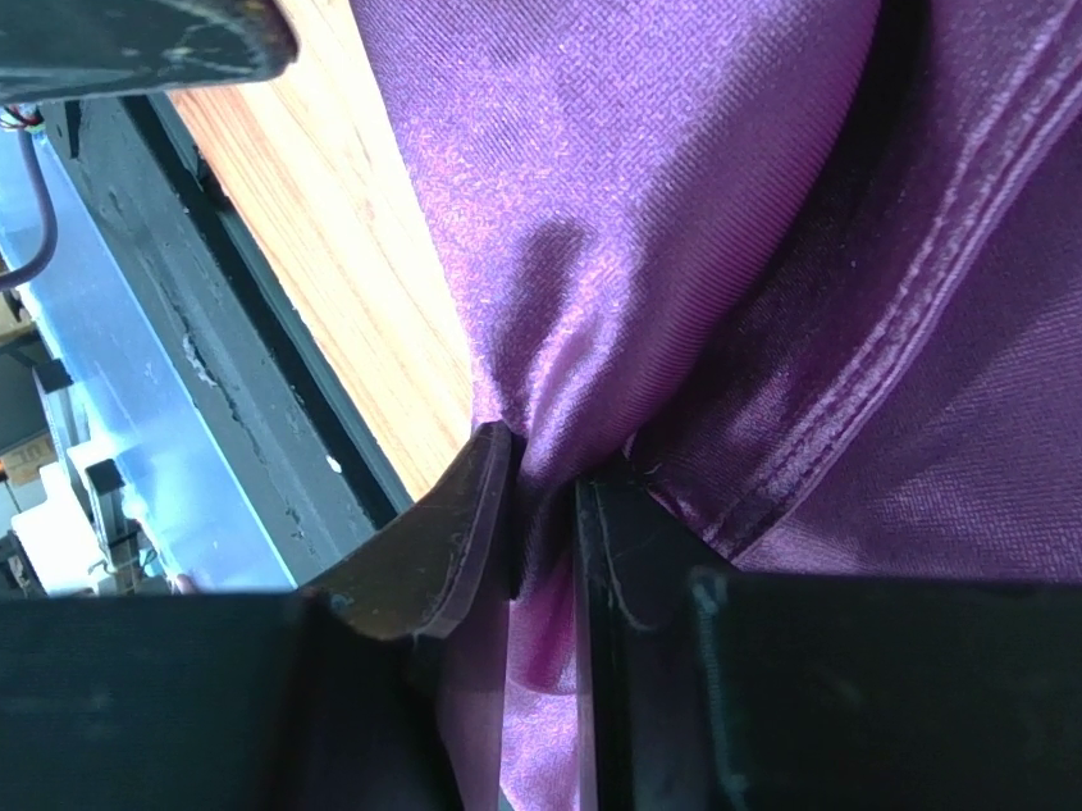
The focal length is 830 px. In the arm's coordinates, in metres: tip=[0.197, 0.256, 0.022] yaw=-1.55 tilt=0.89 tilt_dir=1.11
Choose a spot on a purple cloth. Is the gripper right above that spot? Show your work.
Purple cloth: at (930, 274)
Where the gripper would land: (574, 421)
Gap right in the picture: about 0.058 m
Gap up in the picture: about 0.050 m
Picture right, in the arm's axes = (cos(yaw), sin(yaw)) = (cos(-1.55), sin(-1.55)) = (0.021, -1.000)
Picture up, in the arm's axes = (-sin(yaw), cos(yaw)) = (1.000, 0.021)
Move = gap right * picture right + gap up * picture up = 0.058 * (0.021, -1.000) + 0.050 * (1.000, 0.021) = (0.051, -0.057) m
Goal = tip + move = (0.197, 0.256) + (0.051, -0.057) = (0.248, 0.199) m
Distance to move = sqrt(0.051^2 + (-0.057)^2) = 0.076 m
Lined up (within 0.02 m)? 0.076 >= 0.02, so no
